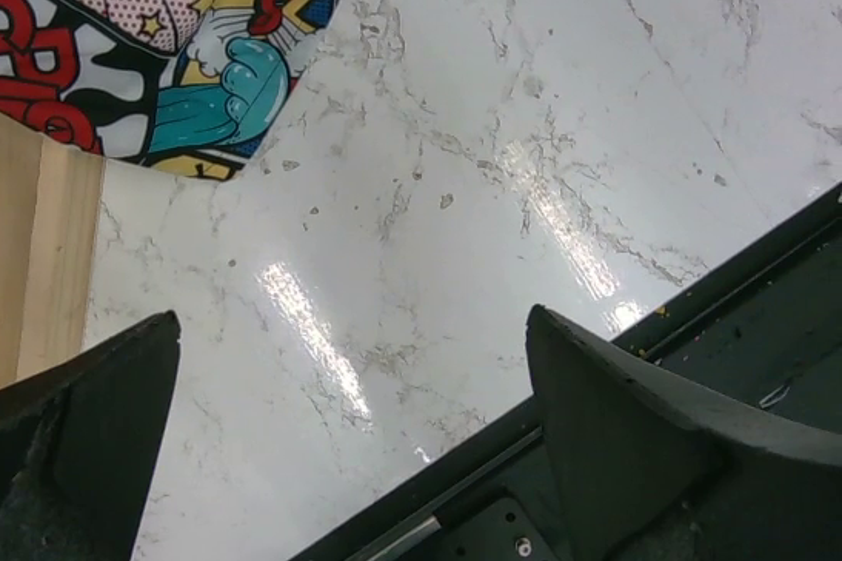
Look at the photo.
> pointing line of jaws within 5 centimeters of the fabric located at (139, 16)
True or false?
false
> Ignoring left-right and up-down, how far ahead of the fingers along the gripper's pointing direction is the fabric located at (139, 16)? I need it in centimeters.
approx. 21.9 centimeters
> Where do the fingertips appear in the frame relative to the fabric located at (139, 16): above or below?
below
